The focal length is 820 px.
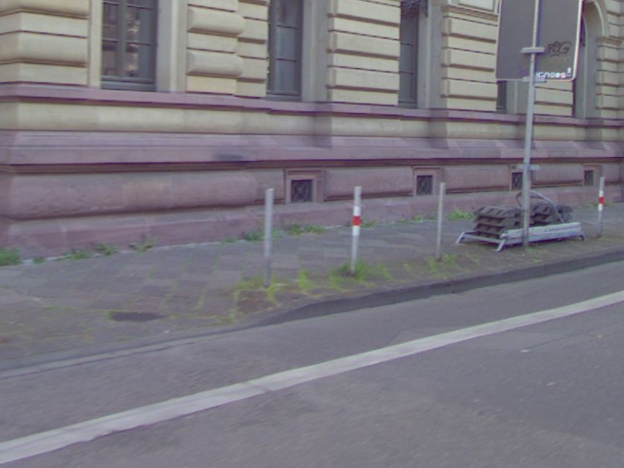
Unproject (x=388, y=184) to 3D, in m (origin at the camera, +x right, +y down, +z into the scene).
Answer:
(1.22, -0.79, 13.60)

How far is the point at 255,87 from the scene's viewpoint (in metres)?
11.5

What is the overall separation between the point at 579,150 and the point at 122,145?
1201 centimetres

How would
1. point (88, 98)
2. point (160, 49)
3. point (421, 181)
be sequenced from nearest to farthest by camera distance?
point (88, 98) < point (160, 49) < point (421, 181)

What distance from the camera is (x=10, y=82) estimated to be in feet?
28.1

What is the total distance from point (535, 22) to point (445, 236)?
3.24 metres

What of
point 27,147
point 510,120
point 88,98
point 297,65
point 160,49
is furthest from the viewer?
point 510,120

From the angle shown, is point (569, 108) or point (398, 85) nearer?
point (398, 85)

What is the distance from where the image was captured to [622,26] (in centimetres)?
1975

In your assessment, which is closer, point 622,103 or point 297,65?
point 297,65

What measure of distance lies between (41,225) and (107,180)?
96 centimetres

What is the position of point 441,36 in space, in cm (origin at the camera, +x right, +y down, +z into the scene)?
(233, -342, 1498)

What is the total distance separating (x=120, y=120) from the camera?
947cm

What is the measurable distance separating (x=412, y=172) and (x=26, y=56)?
7.29 meters

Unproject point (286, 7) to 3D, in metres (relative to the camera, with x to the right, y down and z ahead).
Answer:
(-0.41, -3.56, 13.29)

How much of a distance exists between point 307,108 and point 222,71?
2408 millimetres

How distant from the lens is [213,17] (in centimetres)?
1032

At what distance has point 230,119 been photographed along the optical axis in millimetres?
10730

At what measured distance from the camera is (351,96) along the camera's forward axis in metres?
13.0

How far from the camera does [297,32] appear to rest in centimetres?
1289

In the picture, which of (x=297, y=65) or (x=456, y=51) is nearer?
(x=297, y=65)

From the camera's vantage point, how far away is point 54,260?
8.46 metres

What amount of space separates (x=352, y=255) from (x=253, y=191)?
225cm
